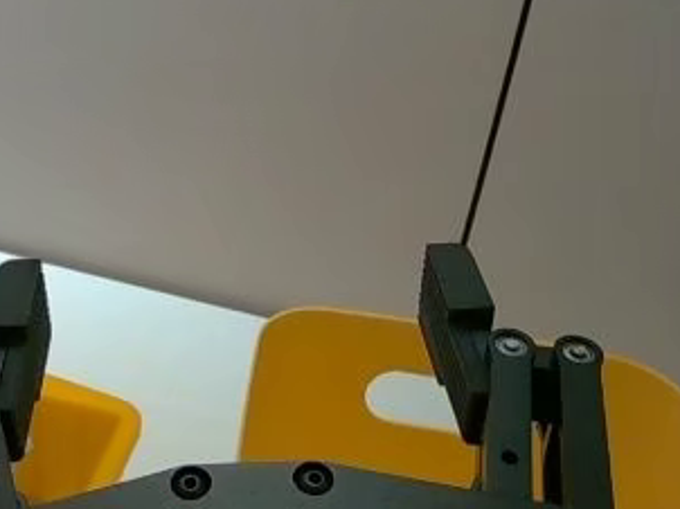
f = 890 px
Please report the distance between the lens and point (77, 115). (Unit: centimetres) Approx. 55.6 centimetres
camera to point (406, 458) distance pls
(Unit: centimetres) Approx. 48.3 centimetres
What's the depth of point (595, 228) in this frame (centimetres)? Approx. 55.8 centimetres
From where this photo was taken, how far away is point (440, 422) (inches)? Approx. 22.2 inches
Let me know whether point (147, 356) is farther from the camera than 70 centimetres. No
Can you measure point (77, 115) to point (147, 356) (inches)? Approx. 6.4 inches
